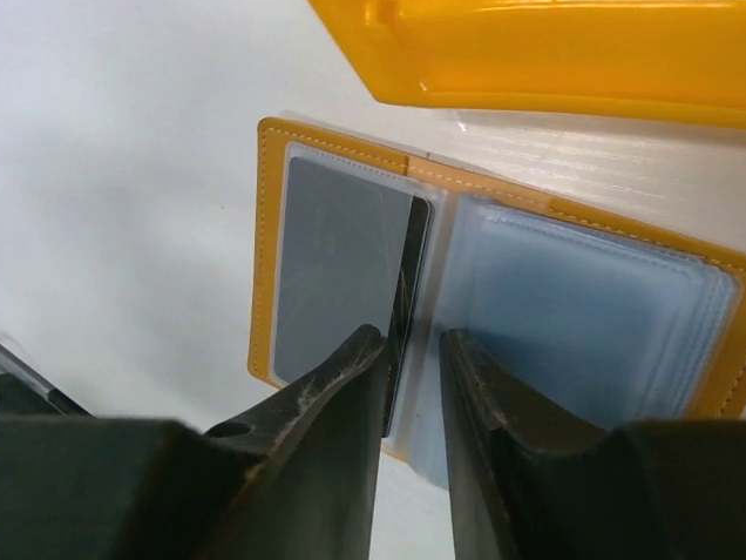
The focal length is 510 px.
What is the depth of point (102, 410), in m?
0.308
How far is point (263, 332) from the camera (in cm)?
20.2
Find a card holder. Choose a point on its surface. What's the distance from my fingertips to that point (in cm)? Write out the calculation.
Where the fingertips would meet: pixel (413, 338), depth ≈ 14.9 cm
Card holder: pixel (631, 316), depth ≈ 12.3 cm
Ahead = object depth - fingertip depth = 12.3 - 14.9 = -2.6 cm
Right of the fingertips ≈ 5.4 cm
Down from the fingertips ≈ -0.8 cm
Distance = √(ahead² + right² + down²) = √((-2.6)² + 5.4² + (-0.8)²) = 6.0 cm
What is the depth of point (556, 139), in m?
0.128
